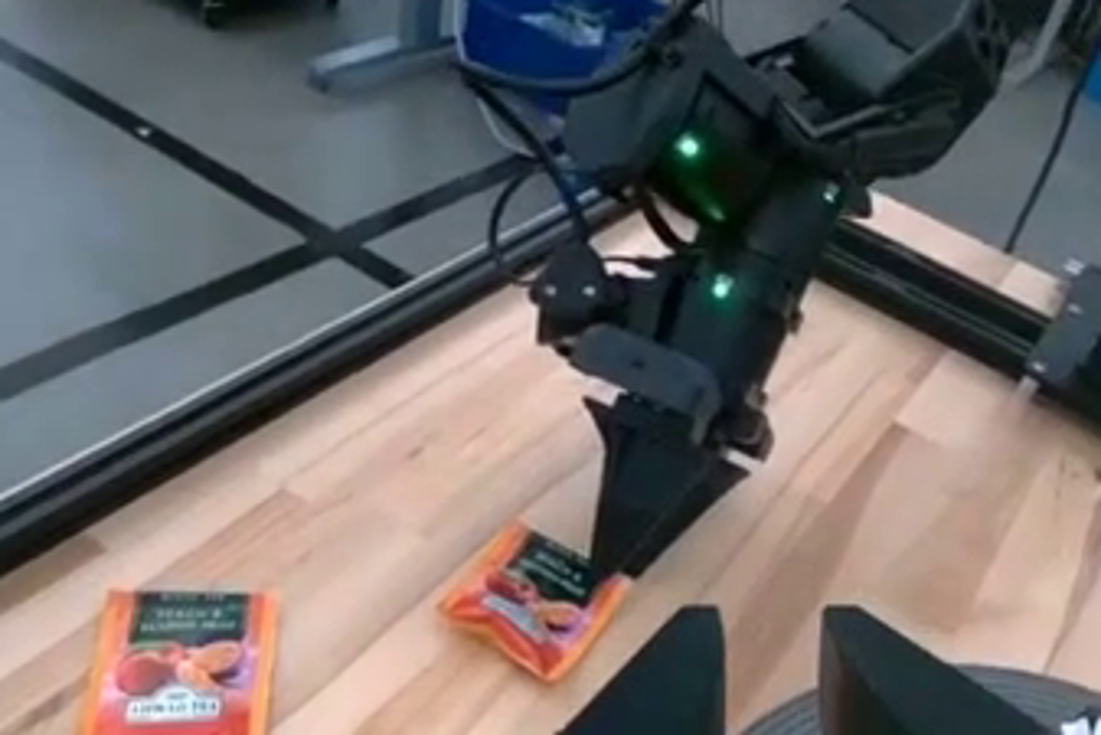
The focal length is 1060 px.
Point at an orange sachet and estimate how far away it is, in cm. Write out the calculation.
Position in the image: (187, 645)
Opposite edges: (93, 672), (269, 672)
Size in pixels = 269 - 93 = 176 px
True size ~ 6.4 cm
Depth = focal length * true size / size in pixels = 1060 * 6.4 / 176 = 38.5 cm
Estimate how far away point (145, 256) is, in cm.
199.9
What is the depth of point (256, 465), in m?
0.506
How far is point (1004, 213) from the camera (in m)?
3.136
